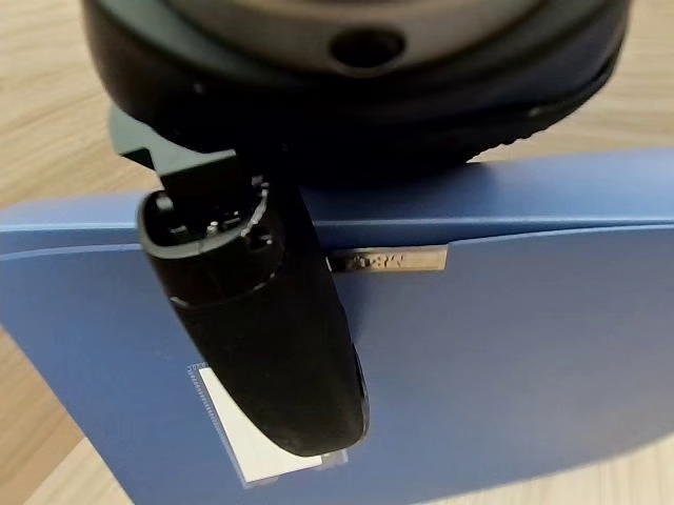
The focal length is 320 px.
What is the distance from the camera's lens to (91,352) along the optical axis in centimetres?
10.7

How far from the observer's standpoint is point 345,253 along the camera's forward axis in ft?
0.280

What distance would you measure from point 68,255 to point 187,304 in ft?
0.196

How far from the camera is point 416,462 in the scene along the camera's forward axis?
16.2cm

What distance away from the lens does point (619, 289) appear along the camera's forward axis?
11.0 cm

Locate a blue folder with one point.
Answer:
(507,358)

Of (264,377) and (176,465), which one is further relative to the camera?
(176,465)

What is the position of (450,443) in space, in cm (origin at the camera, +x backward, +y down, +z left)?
(-16.1, 9.1, -5.8)

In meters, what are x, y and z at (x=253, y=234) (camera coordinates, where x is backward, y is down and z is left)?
(-0.058, -0.005, 0.015)

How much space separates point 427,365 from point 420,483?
0.089 meters

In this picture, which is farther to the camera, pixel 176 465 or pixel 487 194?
pixel 176 465

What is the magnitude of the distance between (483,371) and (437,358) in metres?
0.025

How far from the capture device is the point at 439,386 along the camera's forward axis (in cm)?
13.6

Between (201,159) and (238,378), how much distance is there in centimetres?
4.6

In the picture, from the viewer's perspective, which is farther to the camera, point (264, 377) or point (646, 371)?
point (646, 371)

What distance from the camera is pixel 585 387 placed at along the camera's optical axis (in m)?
0.145

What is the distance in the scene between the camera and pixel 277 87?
53 mm

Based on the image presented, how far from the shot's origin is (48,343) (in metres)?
0.098
